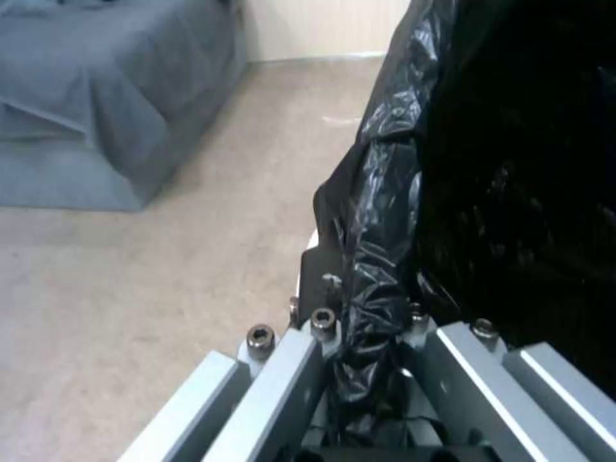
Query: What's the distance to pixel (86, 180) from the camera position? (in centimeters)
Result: approximately 76.4 centimeters
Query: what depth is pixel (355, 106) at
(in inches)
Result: approximately 37.9 inches
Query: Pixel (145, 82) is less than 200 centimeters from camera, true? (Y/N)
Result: Y
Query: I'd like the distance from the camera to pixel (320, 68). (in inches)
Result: approximately 46.9 inches
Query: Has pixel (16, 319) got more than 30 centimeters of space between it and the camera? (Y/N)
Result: Y
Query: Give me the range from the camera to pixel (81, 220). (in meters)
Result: approximately 0.807 meters
